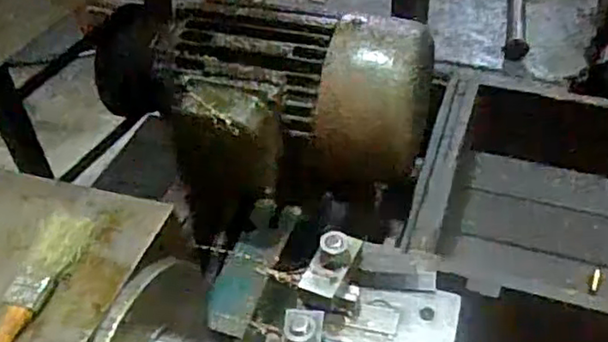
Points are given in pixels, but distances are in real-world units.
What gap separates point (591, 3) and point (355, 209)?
44.5 centimetres

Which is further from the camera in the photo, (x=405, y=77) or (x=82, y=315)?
(x=405, y=77)

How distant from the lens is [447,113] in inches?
27.64

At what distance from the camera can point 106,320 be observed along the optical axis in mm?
344

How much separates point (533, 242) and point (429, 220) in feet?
0.571

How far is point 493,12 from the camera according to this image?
87.7 cm

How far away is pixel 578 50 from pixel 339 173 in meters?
0.343

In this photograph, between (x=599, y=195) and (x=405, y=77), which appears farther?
(x=599, y=195)

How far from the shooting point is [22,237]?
0.394 m

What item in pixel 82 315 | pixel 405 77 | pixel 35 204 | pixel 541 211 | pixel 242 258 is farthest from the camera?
pixel 541 211

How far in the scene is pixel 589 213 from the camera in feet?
2.352

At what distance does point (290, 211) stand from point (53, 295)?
35.3 centimetres

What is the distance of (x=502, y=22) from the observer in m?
0.858

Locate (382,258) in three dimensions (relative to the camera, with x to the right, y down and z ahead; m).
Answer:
(0.059, 0.066, 0.476)

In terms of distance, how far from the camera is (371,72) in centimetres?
57.8

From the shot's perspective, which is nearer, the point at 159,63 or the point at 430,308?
the point at 430,308

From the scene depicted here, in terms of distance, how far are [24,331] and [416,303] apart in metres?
0.255

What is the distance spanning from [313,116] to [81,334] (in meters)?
0.318

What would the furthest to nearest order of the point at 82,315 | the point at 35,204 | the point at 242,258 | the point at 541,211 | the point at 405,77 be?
the point at 541,211, the point at 242,258, the point at 405,77, the point at 35,204, the point at 82,315

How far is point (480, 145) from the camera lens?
2.453 ft

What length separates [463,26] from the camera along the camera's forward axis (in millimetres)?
864

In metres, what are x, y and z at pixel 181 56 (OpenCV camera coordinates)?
(-0.122, -0.115, 0.633)

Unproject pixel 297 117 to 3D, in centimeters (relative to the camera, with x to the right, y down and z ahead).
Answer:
(-0.6, -5.2, 60.1)
